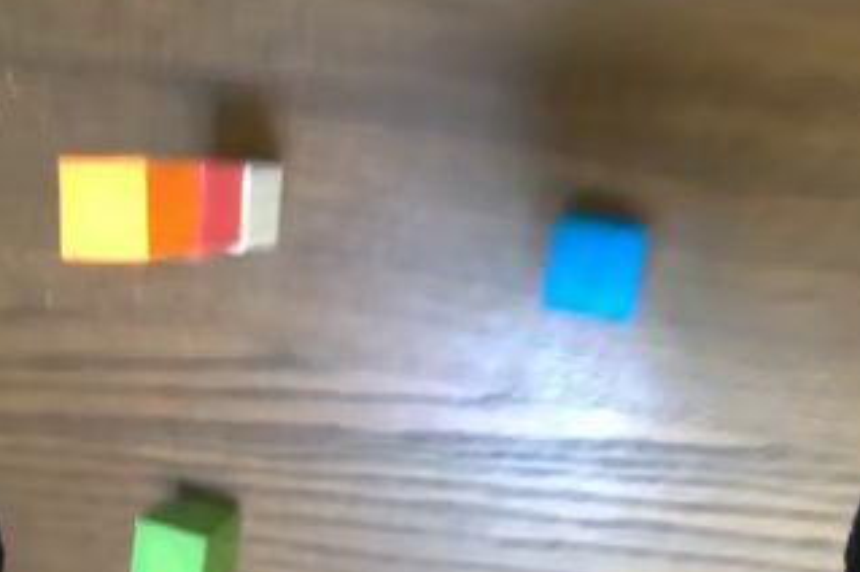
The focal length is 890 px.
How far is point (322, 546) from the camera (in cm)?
30.5
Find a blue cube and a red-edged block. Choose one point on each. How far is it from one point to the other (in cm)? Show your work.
Blue cube: pixel (597, 265), depth ~ 24.7 cm
Red-edged block: pixel (225, 176), depth ~ 26.0 cm
Offset across the image ~ 11.0 cm
Depth offset = 26.0 - 24.7 = 1.3 cm
Total distance = sqrt(offset across the image**2 + depth offset**2) = sqrt(11.0**2 + 1.3**2) = 11.1 cm
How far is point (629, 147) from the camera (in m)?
0.268
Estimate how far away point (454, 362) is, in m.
0.287
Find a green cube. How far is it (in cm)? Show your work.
Position in the image: (190, 532)
Opposite edges: (136, 543), (235, 556)
Apparent size = sqrt((235 - 136)**2 + (556 - 543)**2) = 100 px
Physical size ~ 3.4 cm
Depth = focal length * physical size / apparent size = 890 * 3.4 / 100 = 30.3 cm
